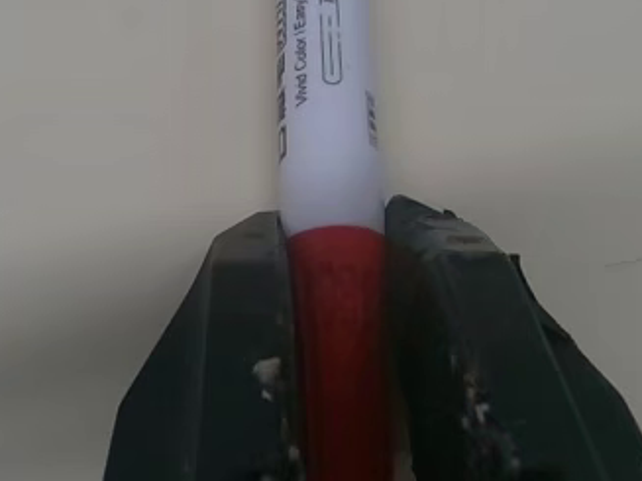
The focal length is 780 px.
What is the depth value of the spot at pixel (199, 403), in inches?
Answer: 2.5
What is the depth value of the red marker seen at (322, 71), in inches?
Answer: 4.1
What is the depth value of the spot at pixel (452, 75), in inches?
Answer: 4.5
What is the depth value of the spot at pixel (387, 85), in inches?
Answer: 4.4
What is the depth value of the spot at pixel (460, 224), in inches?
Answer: 3.5
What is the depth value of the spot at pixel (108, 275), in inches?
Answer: 3.8
